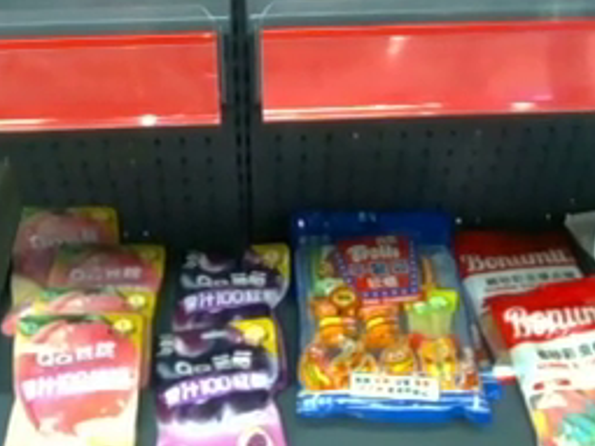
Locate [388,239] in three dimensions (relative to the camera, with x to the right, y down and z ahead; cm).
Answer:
(9.0, 1.7, 75.3)

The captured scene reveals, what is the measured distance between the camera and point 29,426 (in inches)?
24.34

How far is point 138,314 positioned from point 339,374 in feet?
0.634

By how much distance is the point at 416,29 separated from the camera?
321 mm

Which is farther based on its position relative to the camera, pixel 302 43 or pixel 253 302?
pixel 253 302

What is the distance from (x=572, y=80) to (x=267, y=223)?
1.625 feet

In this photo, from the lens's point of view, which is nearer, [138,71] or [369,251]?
[138,71]

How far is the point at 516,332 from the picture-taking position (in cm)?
67.5

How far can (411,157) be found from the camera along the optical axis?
0.758m

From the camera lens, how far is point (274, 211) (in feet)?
2.593

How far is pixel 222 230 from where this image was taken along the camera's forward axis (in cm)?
80.2

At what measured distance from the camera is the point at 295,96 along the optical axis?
0.329 m

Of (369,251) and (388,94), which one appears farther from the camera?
(369,251)

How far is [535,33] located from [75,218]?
1.825 ft

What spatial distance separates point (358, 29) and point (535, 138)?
48.5 cm

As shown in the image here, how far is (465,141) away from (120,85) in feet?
1.617

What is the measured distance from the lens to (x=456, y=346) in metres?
0.670

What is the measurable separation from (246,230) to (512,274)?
0.274 meters

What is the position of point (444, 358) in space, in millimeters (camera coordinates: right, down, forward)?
(127, 118, 659)

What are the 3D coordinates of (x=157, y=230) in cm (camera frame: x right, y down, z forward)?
(-14.8, 0.8, 79.4)

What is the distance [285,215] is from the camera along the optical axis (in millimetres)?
797
